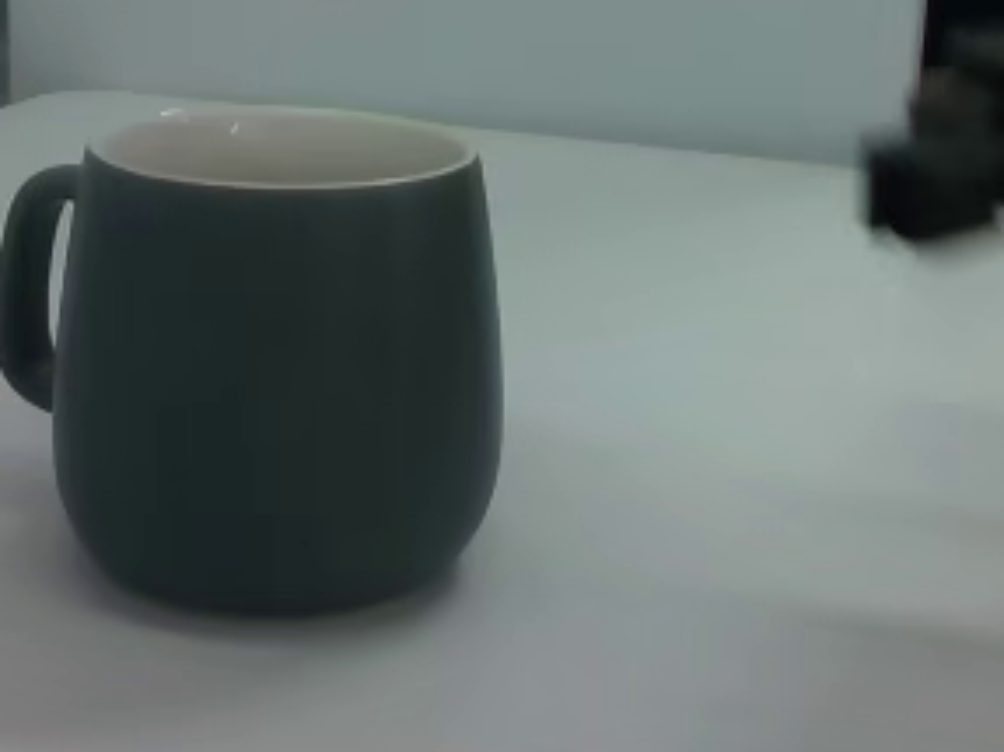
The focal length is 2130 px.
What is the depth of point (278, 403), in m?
0.402
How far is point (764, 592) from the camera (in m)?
0.430
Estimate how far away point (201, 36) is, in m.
0.873
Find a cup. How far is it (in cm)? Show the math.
Pixel: (267, 386)
Opposite edges: (246, 110), (246, 613)
Span in pixels = 613 - 110 = 503 px
True span: about 10.4 cm
Distance = focal length * true span / span in pixels = 2130 * 10.4 / 503 = 44.0 cm
